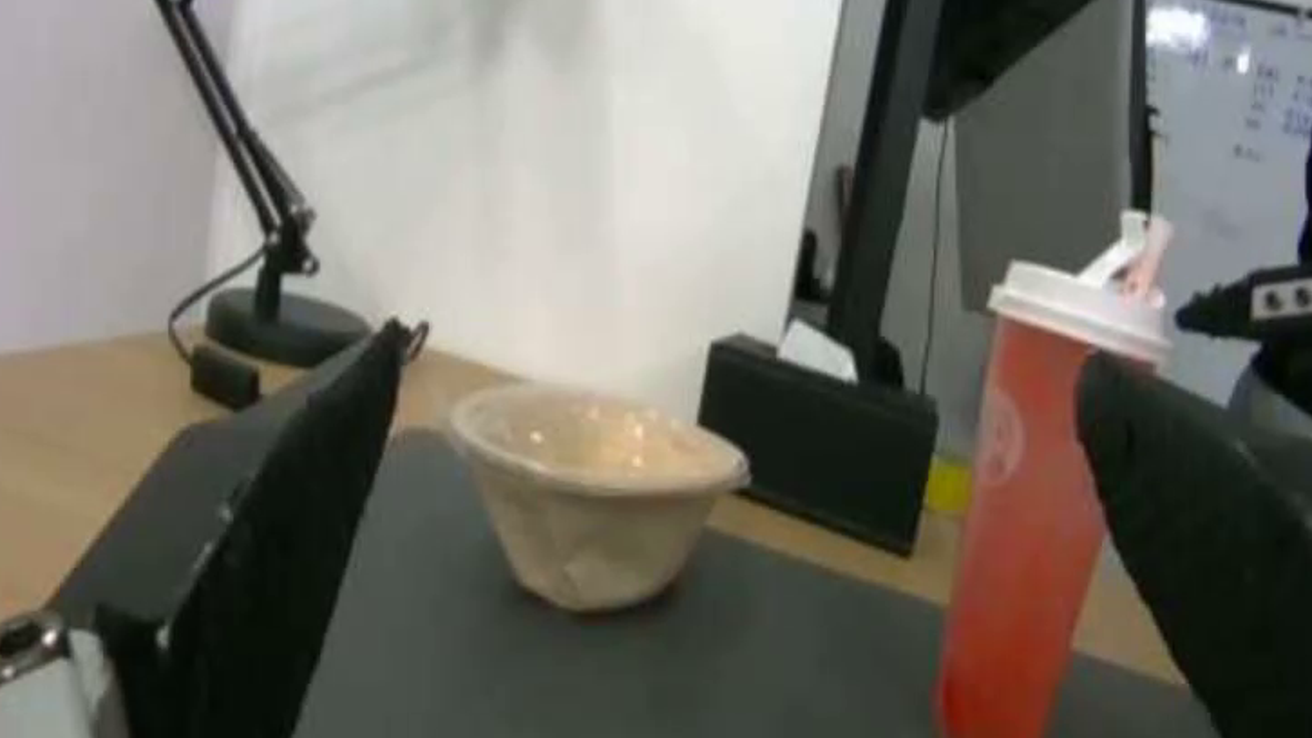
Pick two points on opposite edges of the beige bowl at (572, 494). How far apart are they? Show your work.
True size ≈ 13.5 cm
Opposite edges: (464, 452), (693, 541)
Apparent size = √((693 − 464)² + (541 − 452)²) = 246 px
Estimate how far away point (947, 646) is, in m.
0.460
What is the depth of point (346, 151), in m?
1.009
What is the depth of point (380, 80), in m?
0.995
